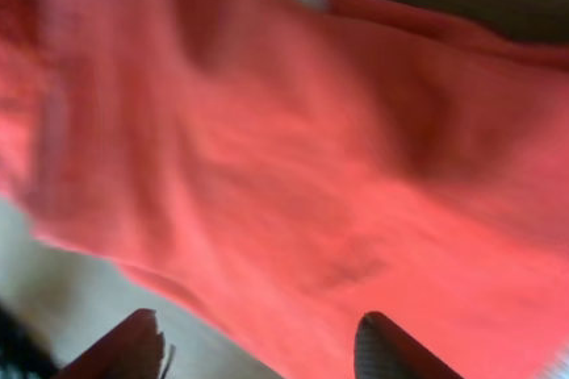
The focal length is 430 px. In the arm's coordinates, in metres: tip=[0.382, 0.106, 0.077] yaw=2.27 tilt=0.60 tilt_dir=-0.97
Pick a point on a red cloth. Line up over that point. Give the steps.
Red cloth: pixel (319, 167)
Where the gripper would land: (357, 229)
Offset right in the picture ≈ -0.014 m
Offset up in the picture ≈ 0.019 m
Picture right, in the arm's axes = (cos(yaw), sin(yaw)) = (cos(2.27), sin(2.27)) = (-0.644, 0.765)
Picture up, in the arm's axes = (-sin(yaw), cos(yaw)) = (-0.765, -0.644)
Move = offset right × picture right + offset up × picture up = -0.014 × (-0.644, 0.765) + 0.019 × (-0.765, -0.644) = (-0.006, -0.023) m
Target = tip + move = (0.382, 0.106) + (-0.006, -0.023) = (0.376, 0.083) m
Distance to move = √((-0.006)² + (-0.023)²) = 0.024 m
Lined up before moving (within 0.02 m)? 0.024 ≥ 0.02, so no
